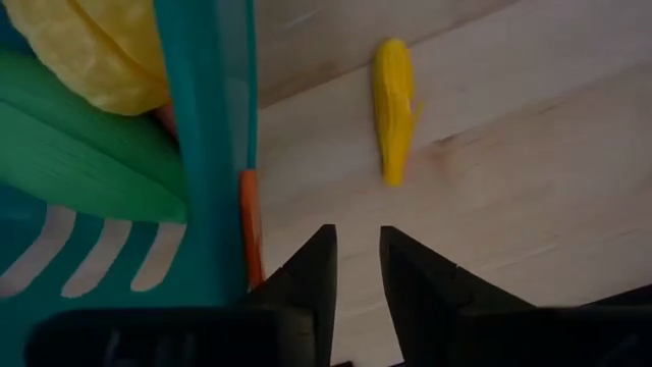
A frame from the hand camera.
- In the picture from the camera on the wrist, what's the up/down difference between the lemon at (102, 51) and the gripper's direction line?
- 0.060 meters up
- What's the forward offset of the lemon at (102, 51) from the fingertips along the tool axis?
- 0.018 meters
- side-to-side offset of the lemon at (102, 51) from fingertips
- 0.084 meters left
